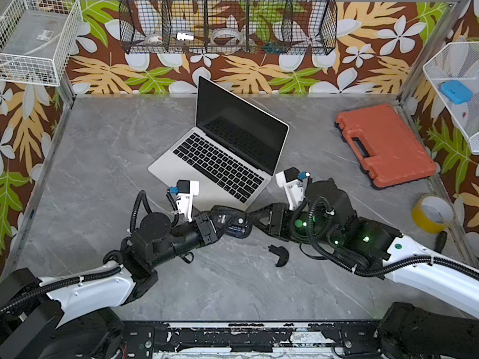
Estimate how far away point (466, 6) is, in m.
0.95
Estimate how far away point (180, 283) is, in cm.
84.5
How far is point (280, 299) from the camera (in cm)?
82.2
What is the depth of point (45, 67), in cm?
78.4
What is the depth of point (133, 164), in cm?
105.4
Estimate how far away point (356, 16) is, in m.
1.02
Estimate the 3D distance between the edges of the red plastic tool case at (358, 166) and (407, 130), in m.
0.20
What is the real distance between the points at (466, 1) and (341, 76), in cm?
39.2
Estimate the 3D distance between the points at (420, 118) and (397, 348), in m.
0.79
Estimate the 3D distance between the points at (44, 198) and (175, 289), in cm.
45.8
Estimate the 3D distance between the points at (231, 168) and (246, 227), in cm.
29.2
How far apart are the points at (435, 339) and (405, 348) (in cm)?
9.6
